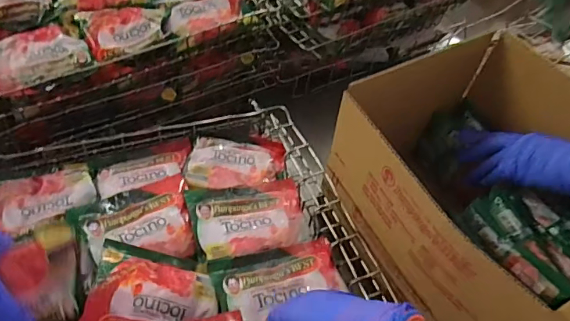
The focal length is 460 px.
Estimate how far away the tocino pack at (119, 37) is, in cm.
68.4
